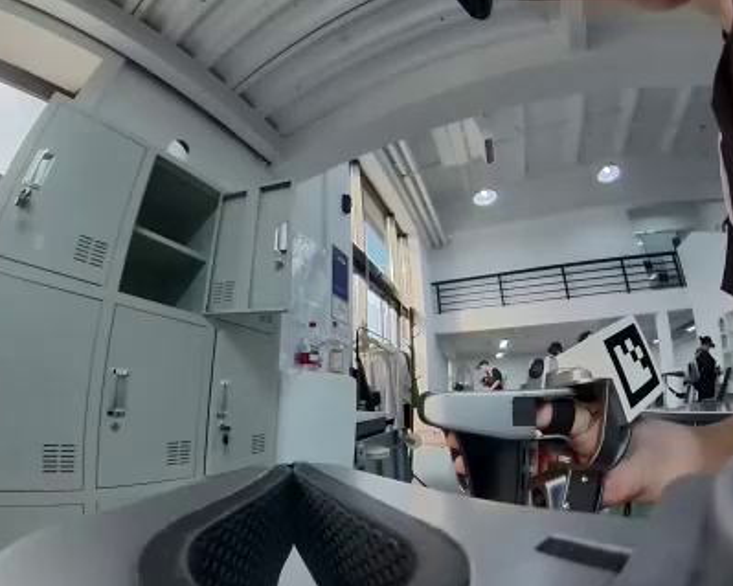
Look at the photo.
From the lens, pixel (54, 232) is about 0.34 m away.
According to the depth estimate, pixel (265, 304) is 0.68 m from the camera.
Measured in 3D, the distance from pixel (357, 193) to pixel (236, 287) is 3.52 m.
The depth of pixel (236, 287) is 0.70 m.
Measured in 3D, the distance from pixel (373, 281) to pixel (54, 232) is 3.74 m.
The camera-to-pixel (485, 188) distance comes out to 5.38 m.
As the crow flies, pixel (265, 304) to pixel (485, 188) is 5.73 m.
